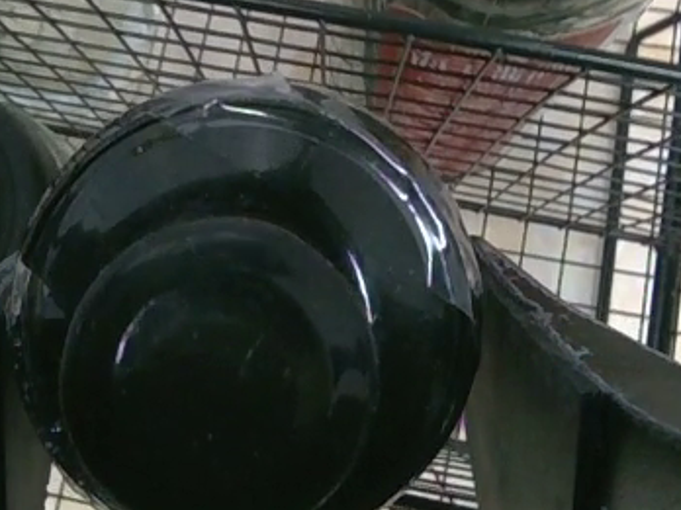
Input: What's the actual width across the black-lidded jar at (243,325)? Tell me briefly.
Output: Maybe 5.7 centimetres.
